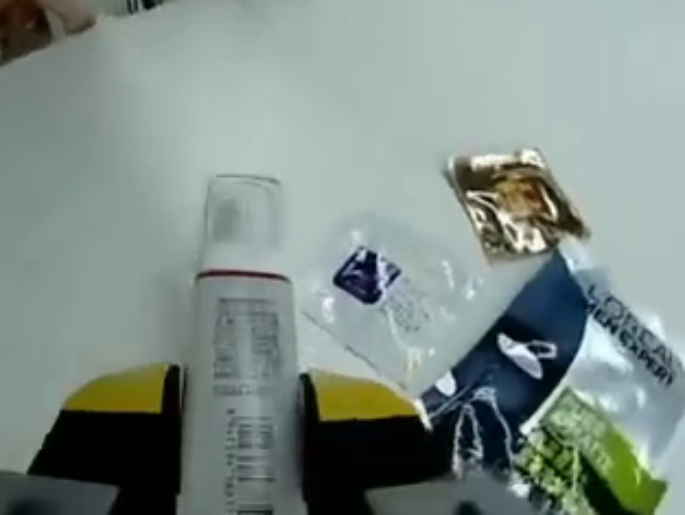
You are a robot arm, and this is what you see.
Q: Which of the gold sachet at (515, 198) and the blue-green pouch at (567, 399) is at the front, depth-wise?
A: The blue-green pouch.
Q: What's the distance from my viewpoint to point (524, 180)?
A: Roughly 238 millimeters.
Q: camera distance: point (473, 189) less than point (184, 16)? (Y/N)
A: Y.
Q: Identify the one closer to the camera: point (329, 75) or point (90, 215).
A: Point (90, 215).
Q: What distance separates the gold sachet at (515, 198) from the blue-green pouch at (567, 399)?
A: Roughly 108 millimeters.
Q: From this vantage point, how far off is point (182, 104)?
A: Roughly 264 millimeters.
